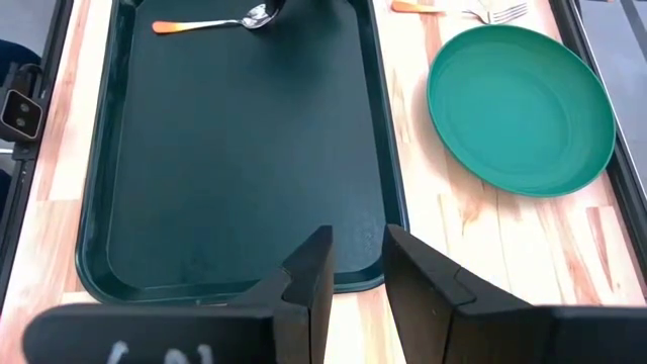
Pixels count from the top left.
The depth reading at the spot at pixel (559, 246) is 41.2 centimetres.
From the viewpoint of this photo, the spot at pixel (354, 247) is 38.6 centimetres away.
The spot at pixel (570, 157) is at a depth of 44.0 centimetres.
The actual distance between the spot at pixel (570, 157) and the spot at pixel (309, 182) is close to 35.3 centimetres.
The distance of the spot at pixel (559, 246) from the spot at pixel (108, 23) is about 67.1 centimetres.
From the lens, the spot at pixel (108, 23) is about 45.3 centimetres away.
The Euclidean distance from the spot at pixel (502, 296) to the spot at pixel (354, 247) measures 32.9 centimetres.
